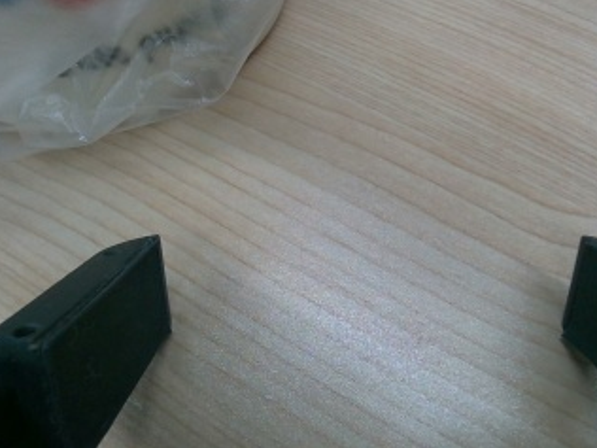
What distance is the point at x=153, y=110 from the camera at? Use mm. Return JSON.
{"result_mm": 116}

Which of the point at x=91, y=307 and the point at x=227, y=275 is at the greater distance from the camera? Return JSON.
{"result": "point at x=227, y=275"}

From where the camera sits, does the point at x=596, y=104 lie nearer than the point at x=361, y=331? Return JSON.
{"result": false}

